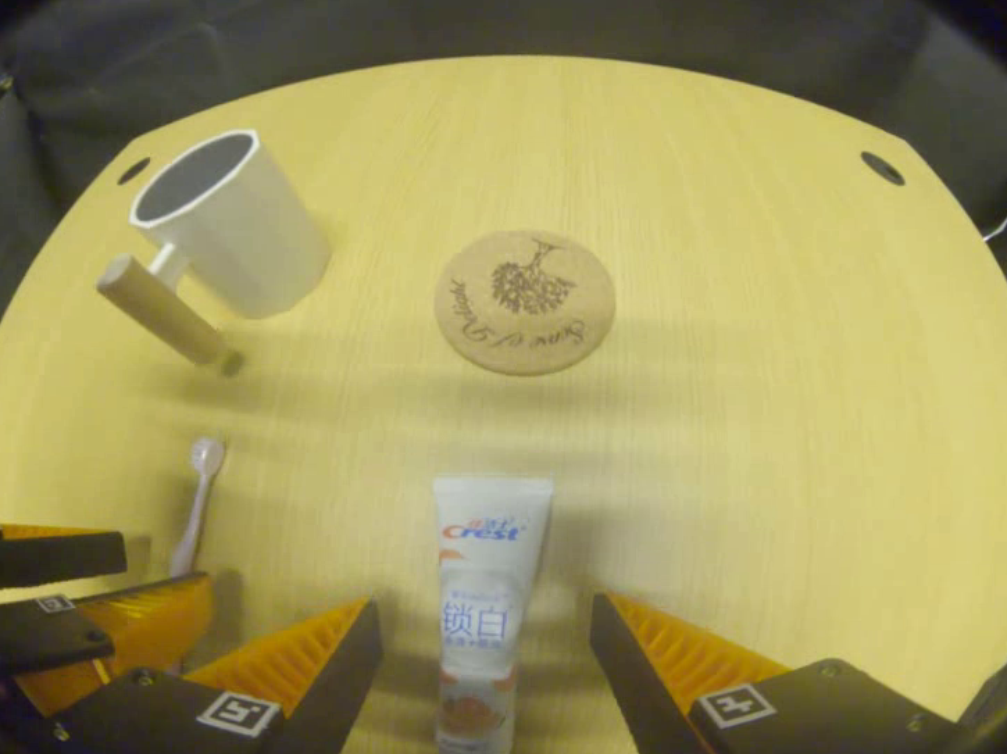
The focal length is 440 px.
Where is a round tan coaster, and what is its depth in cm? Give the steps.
Pixel: (522, 297)
Edge pixels: (435, 303), (614, 303)
Apparent size = 614 - 435 = 179 px
Real size ≈ 9.0 cm
Distance = focal length × real size / apparent size = 440 × 9.0 / 179 = 22.1 cm
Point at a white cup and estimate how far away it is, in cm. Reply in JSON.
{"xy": [221, 218], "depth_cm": 14.9}
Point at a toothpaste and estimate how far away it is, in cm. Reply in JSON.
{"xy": [492, 506], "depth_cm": 17.3}
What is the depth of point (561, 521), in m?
0.179
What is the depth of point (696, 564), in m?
0.164
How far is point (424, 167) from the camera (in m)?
0.269
